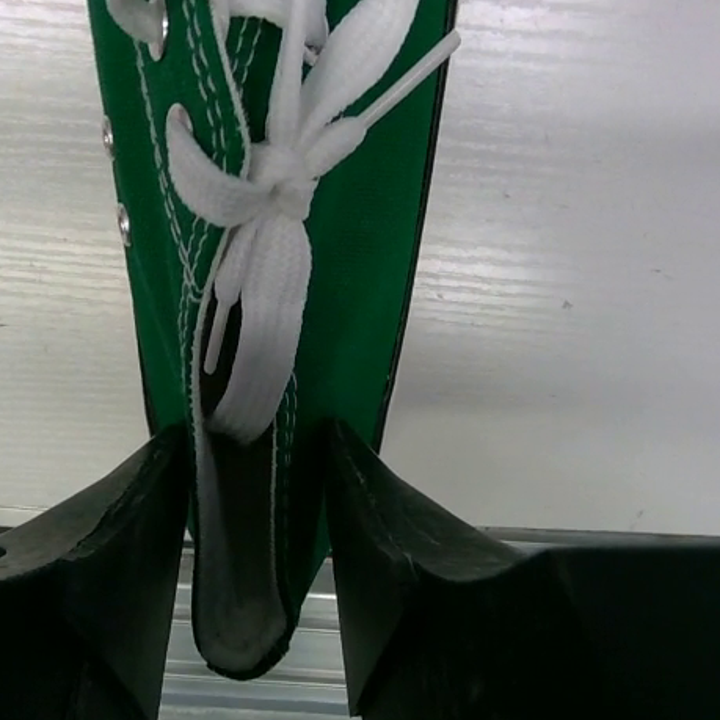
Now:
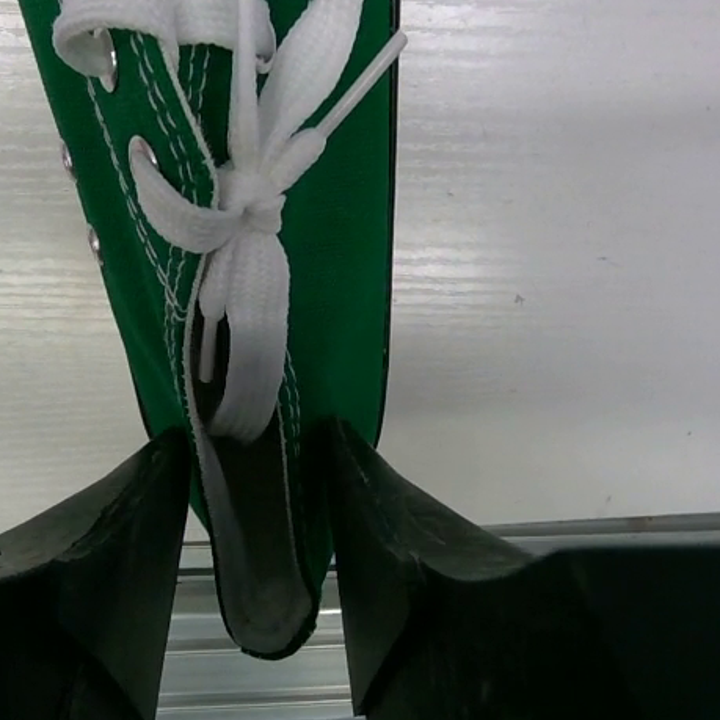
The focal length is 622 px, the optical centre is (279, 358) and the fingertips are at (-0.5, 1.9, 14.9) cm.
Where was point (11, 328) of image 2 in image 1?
[70, 296]
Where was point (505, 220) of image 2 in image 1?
[560, 225]
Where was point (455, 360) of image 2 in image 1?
[495, 361]
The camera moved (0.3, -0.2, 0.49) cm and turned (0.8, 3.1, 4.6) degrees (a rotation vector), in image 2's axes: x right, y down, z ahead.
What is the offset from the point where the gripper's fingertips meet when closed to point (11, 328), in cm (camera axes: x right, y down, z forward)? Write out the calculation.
Same point in image 1: (70, 296)
Lens distortion: small
With the camera's turn undone = (70, 296) rotated by (-0.8, -3.1, -4.6) degrees = (28, 322)
Shift in x = 28 - 11 = 17 px
Pixels from centre = 28 - 279 = -251 px
Depth = (focal length × move right - pixels from centre × move ahead) / shift = (622 × 0.3 - (-251) × 0.49) / 17 = (186.6 - (-122.99)) / 17 = 309.59 / 17 = 18.2 cm
Right of the camera = (x - centre x) × depth / focal length = (11 - 279) × 18.2 / 622 = -7.8 cm
Down from the camera = (y - centre y) × depth / focal length = (328 - 358) × 18.2 / 622 = -0.9 cm
Offset = (right, down, depth) - fingertips = (-7.8, -0.9, 18.2) - (-0.5, 1.9, 14.9) = (-7.3, -2.8, 3.3) cm
Between the fingers? no
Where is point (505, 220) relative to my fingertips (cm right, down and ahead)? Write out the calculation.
Same point in image 1: (560, 225)
Lens distortion: small
With the camera's turn undone = (560, 225) rotated by (-0.8, -3.1, -4.6) degrees = (509, 217)
Shift in x = 509 - 505 = 4 px, too small to triangulate
Estimated depth ≈ 17.6 cm
Right of the camera = (x - centre x) × depth / focal length = (505 - 279) × 17.6 / 622 = 6.4 cm
Down from the camera = (y - centre y) × depth / focal length = (220 - 358) × 17.6 / 622 = -3.9 cm
Offset = (right, down, depth) - fingertips = (6.4, -3.9, 17.6) - (-0.5, 1.9, 14.9) = (6.9, -5.8, 2.7) cm
Between the fingers? no
